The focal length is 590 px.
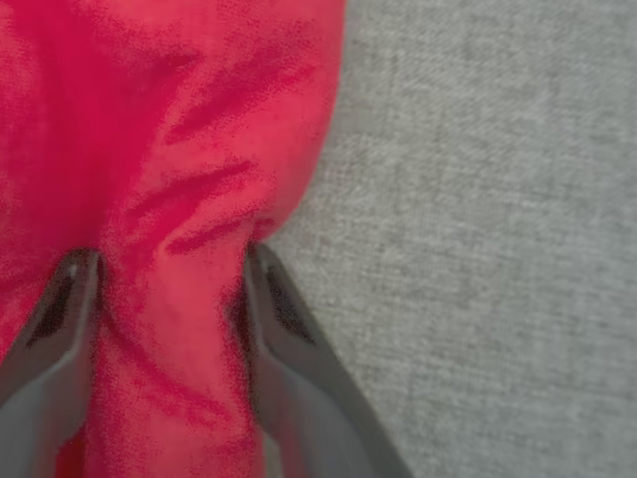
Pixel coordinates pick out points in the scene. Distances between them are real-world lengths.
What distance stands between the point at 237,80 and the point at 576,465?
0.077m

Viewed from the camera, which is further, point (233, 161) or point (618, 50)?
point (618, 50)

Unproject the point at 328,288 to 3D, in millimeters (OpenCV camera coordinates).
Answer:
(1, 8, 102)

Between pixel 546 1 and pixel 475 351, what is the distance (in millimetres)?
64

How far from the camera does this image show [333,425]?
0.074 m

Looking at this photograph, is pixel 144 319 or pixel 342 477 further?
pixel 144 319

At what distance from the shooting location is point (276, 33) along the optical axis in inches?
3.75

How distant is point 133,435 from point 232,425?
0.016m

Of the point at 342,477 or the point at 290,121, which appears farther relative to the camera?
the point at 290,121

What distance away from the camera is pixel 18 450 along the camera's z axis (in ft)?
0.206

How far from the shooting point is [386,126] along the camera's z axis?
109mm

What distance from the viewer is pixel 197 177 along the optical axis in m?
0.094

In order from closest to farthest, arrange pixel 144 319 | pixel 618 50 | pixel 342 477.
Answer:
1. pixel 342 477
2. pixel 144 319
3. pixel 618 50

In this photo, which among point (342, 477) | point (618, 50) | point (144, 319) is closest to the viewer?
point (342, 477)

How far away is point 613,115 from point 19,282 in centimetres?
10.4

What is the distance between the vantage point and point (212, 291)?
9.4 centimetres

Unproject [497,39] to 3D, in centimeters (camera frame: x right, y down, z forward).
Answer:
(3.1, -3.5, 11.5)

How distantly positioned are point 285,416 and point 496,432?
0.037m

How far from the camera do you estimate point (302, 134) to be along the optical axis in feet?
0.327

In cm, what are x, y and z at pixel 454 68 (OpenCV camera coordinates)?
(2.3, -3.0, 11.3)

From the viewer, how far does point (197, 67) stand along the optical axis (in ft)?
0.297

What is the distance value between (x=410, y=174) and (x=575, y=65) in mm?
35

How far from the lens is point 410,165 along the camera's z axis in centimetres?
10.8
